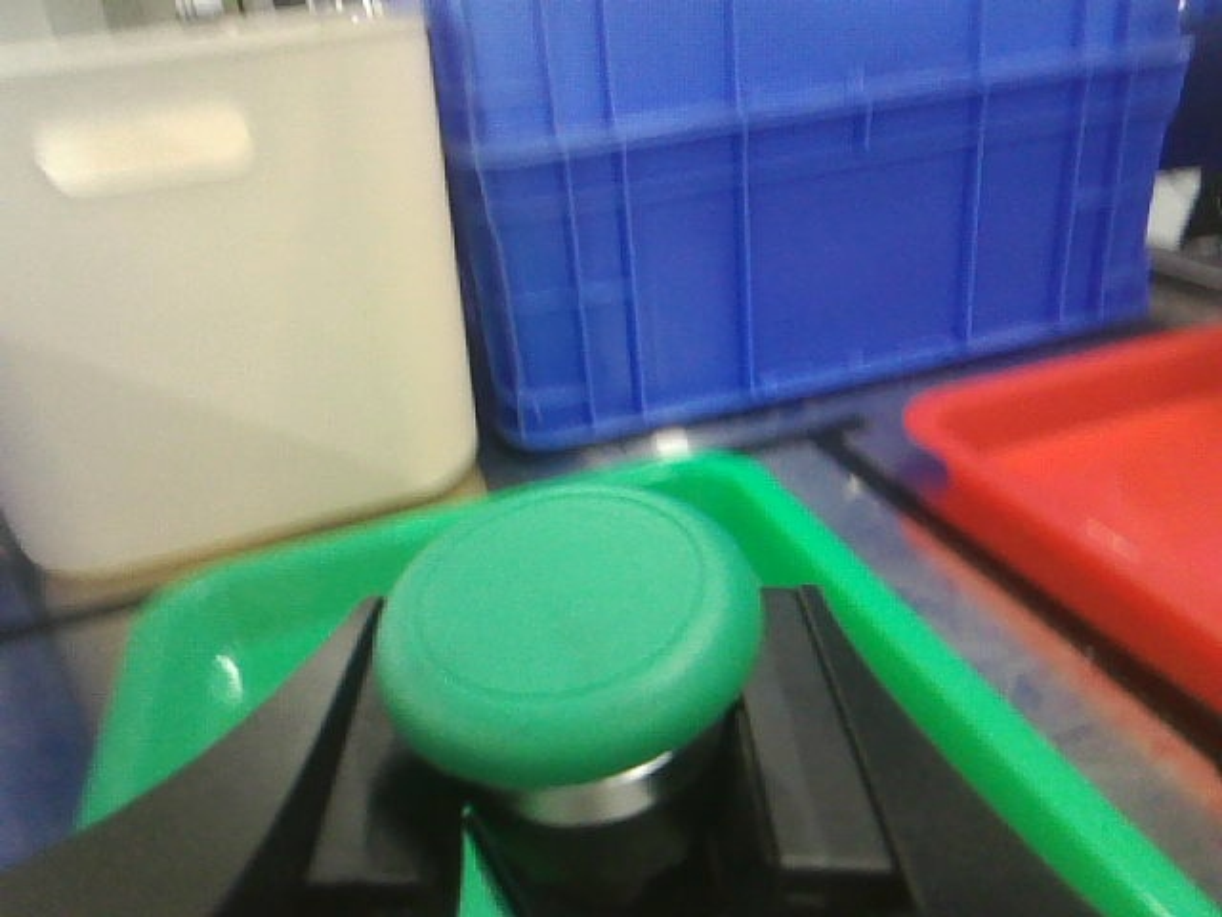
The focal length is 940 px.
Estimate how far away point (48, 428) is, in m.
0.408
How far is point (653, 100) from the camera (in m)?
0.460
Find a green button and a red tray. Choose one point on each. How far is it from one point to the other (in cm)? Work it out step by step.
Green button: pixel (569, 635), depth ≈ 8.5 cm
Red tray: pixel (1083, 459), depth ≈ 44.5 cm
Gap in the image plane ≈ 23.4 cm
Depth gap = 44.5 − 8.5 = 36.0 cm
Distance = √(gap in the image plane² + depth gap²) = √(23.4² + 36.0²) = 42.9 cm
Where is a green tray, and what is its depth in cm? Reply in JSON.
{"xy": [214, 644], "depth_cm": 37.5}
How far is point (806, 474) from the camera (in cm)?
46.8
